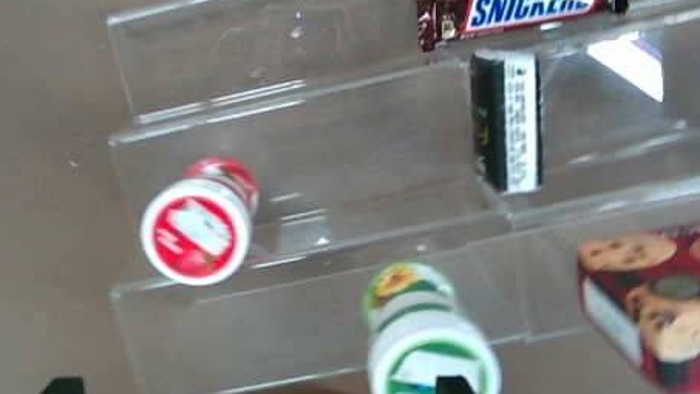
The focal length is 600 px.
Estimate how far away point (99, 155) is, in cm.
47.9
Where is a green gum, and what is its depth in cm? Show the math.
Pixel: (430, 356)
Endpoints: (368, 375), (473, 321)
Size in pixels = √((473 - 368)² + (375 - 321)²) = 118 px
Actual size ≈ 5.2 cm
Depth = focal length · actual size / size in pixels = 600 · 5.2 / 118 = 26.4 cm
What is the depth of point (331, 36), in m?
0.45
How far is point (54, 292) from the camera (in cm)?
50.7
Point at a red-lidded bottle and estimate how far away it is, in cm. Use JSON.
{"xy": [198, 224], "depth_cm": 30.8}
